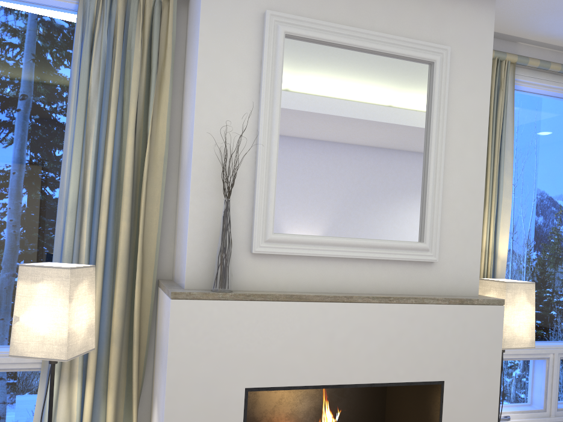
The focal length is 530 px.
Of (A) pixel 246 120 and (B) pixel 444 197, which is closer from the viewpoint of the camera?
(A) pixel 246 120

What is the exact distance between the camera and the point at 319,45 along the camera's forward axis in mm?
2187

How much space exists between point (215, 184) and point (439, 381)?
1.25 metres

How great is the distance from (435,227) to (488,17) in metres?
0.99

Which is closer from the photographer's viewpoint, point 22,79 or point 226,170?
point 226,170

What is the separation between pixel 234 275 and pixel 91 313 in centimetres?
54

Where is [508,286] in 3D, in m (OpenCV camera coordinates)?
(1.07, 0.36, 2.49)

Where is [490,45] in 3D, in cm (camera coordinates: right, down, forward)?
(95, -75, 246)

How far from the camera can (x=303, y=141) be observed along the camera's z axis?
215cm

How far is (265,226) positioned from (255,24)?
78cm

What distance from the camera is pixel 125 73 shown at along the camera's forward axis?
226cm

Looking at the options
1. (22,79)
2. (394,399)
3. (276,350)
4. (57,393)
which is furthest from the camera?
(394,399)

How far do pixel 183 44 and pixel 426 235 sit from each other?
1.36 metres

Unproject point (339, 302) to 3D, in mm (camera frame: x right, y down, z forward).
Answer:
(231, 361, 2087)

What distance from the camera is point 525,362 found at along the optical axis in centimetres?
298

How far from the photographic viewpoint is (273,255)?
6.91 feet

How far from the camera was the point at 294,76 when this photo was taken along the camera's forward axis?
7.05 feet

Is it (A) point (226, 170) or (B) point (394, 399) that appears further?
(B) point (394, 399)

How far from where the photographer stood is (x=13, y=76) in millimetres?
2261

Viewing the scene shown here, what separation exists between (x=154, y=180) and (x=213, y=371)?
0.85 metres

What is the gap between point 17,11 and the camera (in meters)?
2.28

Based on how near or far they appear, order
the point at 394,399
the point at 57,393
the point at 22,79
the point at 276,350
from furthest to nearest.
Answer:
the point at 394,399 → the point at 22,79 → the point at 57,393 → the point at 276,350

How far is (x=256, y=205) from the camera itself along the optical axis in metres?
2.06
